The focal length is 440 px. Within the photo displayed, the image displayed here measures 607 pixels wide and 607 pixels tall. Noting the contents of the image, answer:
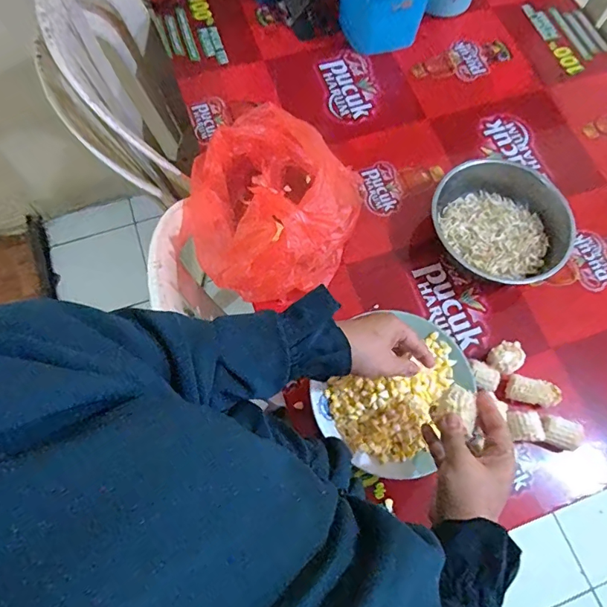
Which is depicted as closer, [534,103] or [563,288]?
[563,288]

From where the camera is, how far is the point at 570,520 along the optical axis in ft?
4.168

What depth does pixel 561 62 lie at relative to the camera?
2.659 ft

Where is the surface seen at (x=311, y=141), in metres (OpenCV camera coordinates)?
(0.010, -0.210, 0.572)

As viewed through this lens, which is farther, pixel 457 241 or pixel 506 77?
pixel 506 77

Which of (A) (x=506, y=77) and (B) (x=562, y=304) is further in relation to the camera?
(A) (x=506, y=77)

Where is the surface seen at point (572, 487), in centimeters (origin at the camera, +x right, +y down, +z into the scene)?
(34.1, 23.4, 56.0)

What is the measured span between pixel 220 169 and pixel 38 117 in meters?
0.986

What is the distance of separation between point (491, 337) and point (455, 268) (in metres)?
0.112

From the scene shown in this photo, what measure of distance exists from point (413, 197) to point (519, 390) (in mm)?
329

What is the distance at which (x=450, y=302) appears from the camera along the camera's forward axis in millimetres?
648

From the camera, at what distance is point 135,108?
92.7cm

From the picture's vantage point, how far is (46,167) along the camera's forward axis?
4.774 feet

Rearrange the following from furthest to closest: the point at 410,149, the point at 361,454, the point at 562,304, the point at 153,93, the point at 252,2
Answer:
the point at 153,93
the point at 252,2
the point at 410,149
the point at 562,304
the point at 361,454

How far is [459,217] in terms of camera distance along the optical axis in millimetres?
673

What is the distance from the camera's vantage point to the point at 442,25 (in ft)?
2.737

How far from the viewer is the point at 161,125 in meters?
1.019

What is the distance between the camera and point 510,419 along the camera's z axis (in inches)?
21.90

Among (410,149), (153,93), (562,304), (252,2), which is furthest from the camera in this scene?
(153,93)

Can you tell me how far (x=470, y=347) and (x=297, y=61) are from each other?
0.593 m

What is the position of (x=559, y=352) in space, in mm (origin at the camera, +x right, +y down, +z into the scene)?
(358, 68, 617)

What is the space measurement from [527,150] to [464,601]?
2.248 feet

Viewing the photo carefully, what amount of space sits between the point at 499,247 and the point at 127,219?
4.144 feet
